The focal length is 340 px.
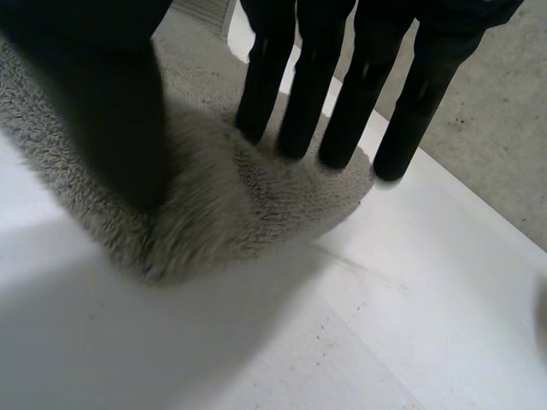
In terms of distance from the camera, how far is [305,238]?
19.4 cm

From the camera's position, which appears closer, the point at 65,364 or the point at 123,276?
the point at 65,364

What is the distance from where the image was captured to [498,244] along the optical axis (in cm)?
41.6

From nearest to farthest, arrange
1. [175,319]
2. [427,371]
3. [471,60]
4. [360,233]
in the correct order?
[175,319], [427,371], [360,233], [471,60]

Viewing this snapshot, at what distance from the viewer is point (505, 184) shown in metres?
0.569

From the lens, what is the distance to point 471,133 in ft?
1.903

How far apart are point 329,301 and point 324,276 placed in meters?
0.015

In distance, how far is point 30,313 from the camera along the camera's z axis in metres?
0.096

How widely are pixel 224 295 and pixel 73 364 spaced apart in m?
0.056

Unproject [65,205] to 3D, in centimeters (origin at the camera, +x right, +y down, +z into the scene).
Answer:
(-7.8, 0.1, 12.8)

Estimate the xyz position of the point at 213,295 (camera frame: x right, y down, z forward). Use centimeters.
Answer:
(-2.3, 3.7, 13.3)

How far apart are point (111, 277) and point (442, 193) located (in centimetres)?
43.9

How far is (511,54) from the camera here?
20.76 inches

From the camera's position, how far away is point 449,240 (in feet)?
1.061

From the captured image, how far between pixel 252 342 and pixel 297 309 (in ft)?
0.105

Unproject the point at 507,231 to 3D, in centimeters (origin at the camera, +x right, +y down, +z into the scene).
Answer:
(35.6, 4.5, 50.3)

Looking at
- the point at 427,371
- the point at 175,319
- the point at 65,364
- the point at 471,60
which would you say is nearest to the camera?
the point at 65,364

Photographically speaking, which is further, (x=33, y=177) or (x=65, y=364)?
(x=33, y=177)

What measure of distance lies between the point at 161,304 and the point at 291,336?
0.179 ft

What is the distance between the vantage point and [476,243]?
0.364 meters

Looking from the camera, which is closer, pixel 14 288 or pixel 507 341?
pixel 14 288

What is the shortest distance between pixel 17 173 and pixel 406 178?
0.375m

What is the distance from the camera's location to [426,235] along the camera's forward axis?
0.984 ft
